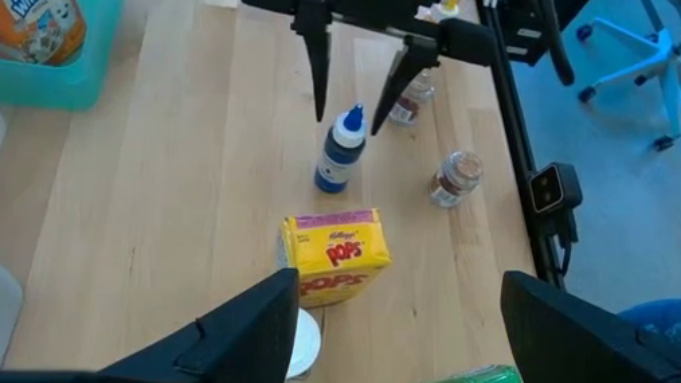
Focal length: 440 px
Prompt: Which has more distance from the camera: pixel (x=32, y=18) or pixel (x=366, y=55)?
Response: pixel (x=366, y=55)

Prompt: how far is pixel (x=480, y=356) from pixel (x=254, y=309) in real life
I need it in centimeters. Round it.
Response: 38 cm

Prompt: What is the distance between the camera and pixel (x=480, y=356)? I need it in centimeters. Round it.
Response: 40 cm

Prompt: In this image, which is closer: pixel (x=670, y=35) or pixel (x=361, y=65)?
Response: pixel (x=361, y=65)

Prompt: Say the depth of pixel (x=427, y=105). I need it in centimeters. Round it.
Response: 53 cm

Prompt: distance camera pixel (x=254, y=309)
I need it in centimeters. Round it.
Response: 8 cm

